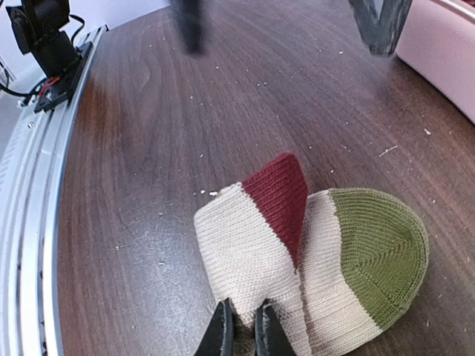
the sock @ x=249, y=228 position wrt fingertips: Right by 2 millimeters, up by 32 millimeters, forward by 14 millimeters.
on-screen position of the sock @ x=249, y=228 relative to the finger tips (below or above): Above.
